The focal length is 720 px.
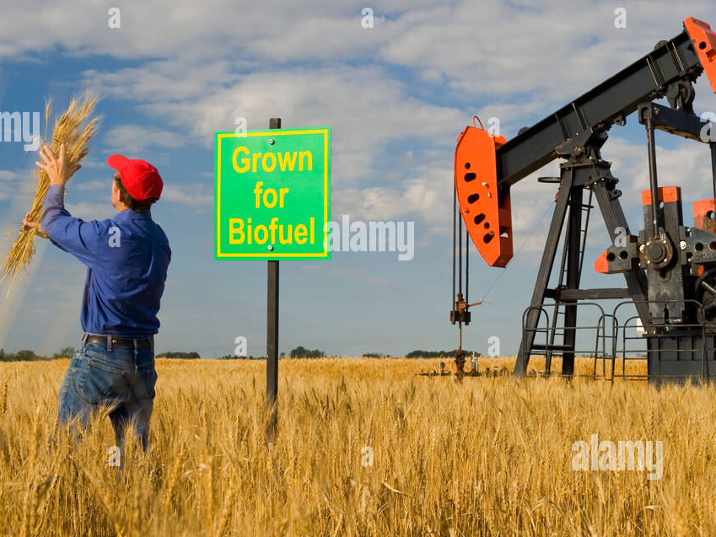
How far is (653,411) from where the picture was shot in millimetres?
5725

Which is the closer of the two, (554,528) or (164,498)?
(164,498)

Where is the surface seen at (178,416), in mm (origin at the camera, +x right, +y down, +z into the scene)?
(-1437, 1182, 5780)

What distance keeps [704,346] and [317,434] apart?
25.3ft

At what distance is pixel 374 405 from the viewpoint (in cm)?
584

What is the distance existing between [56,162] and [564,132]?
376 inches

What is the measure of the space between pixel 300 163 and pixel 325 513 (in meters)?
3.42

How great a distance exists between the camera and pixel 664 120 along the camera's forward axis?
11095mm

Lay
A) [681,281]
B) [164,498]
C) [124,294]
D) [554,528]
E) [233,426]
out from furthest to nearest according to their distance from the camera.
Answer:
[681,281] > [124,294] > [233,426] > [554,528] > [164,498]

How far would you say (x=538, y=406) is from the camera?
617 cm

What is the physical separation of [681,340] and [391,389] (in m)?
5.59

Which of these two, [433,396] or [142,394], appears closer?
[142,394]

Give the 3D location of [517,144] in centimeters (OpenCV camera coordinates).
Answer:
(285, -221, 1288)

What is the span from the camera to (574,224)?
478 inches

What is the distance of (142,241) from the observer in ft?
15.0

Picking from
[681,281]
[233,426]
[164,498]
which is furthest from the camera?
[681,281]

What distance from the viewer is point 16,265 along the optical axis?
215 inches

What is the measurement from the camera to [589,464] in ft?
12.5

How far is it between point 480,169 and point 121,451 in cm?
1005

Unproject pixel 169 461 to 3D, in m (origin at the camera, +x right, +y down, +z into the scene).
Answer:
(-0.97, 0.99, 3.72)

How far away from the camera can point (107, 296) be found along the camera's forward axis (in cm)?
445

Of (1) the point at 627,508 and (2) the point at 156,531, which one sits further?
(1) the point at 627,508

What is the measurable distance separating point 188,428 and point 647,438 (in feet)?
9.62
